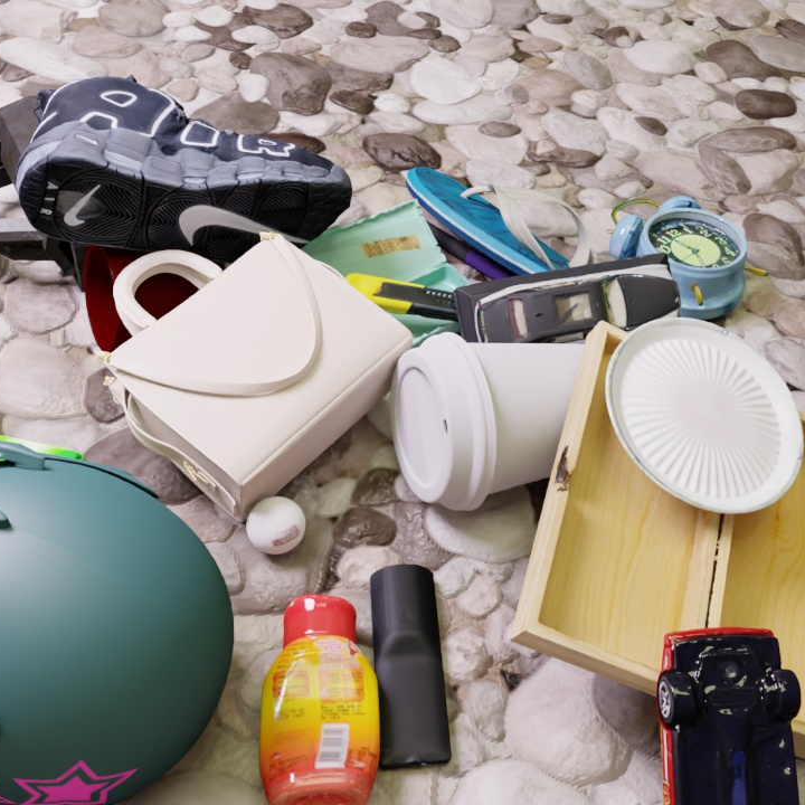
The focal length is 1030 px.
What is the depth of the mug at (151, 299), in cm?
82.6
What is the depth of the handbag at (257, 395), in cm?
76.2
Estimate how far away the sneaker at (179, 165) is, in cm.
81.4
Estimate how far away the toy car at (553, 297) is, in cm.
85.1
